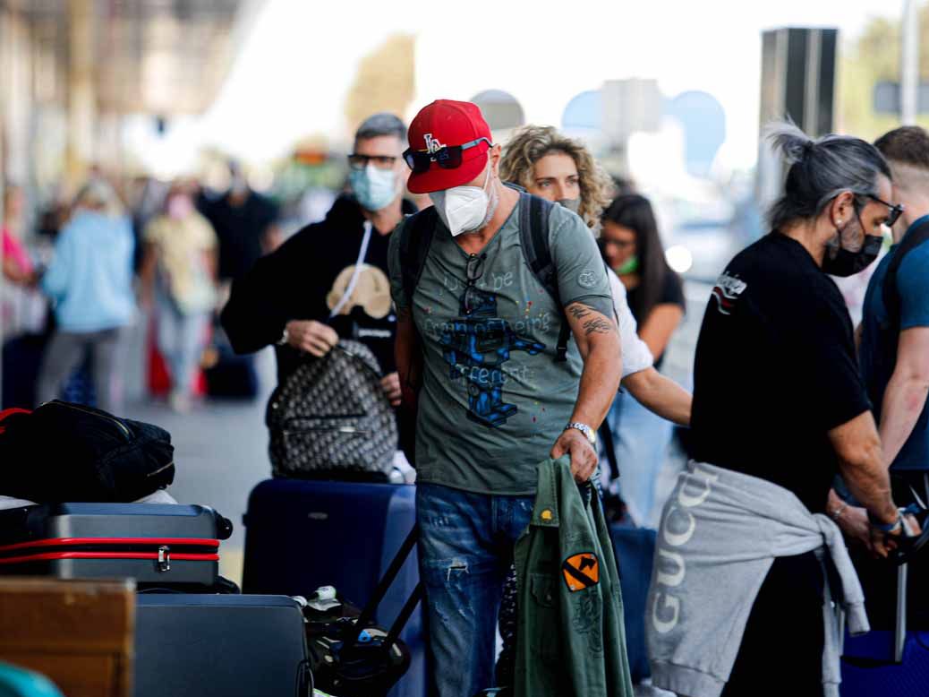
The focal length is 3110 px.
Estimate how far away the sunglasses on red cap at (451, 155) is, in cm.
784.0
